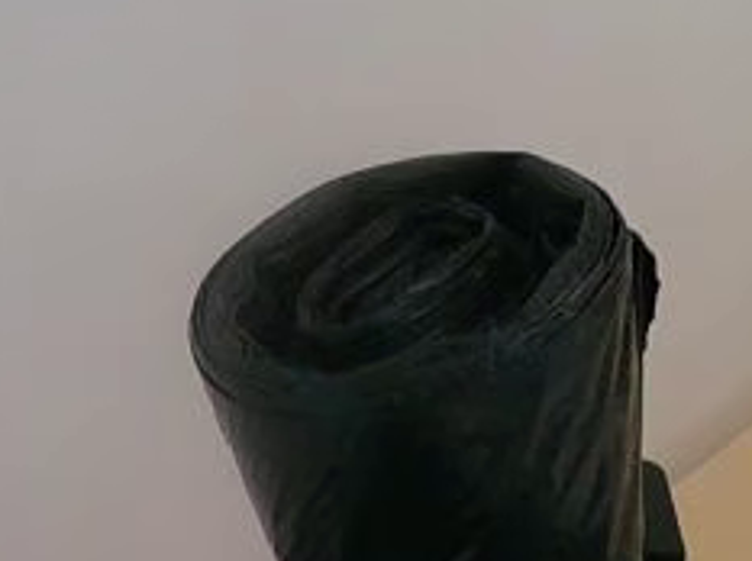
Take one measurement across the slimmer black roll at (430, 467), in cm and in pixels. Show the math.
Physical size ≈ 4.1 cm
Edge pixels: (249, 486), (638, 446)
Apparent size = √((638 − 249)² + (486 − 446)²) = 391 px
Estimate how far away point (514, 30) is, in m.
0.417
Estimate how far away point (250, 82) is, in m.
0.336
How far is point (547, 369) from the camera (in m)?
0.119
